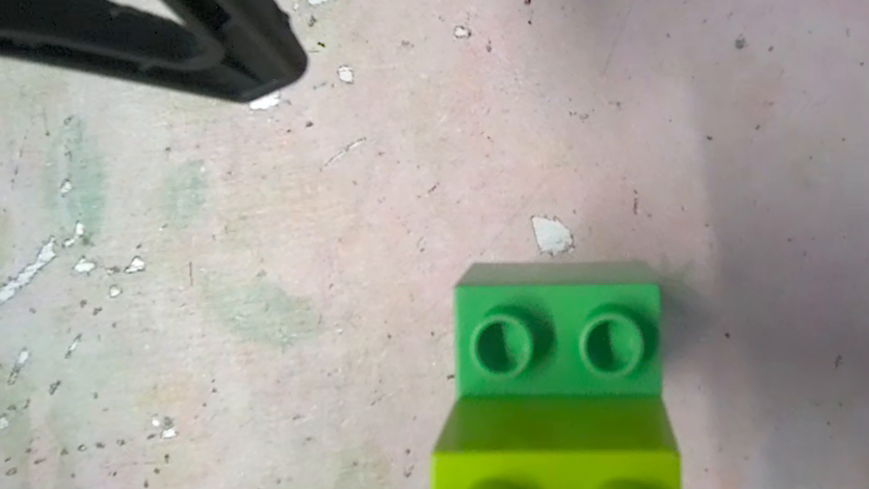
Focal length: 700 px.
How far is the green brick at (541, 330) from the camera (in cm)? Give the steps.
Real size: about 3.0 cm
Opposite edges: (456, 330), (658, 330)
Size in pixels = 658 - 456 = 202 px
Distance from the camera = focal length * real size / size in pixels = 700 * 3.0 / 202 = 10.4 cm
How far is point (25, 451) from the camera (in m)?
0.211
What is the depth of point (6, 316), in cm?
21.1
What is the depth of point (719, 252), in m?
0.205
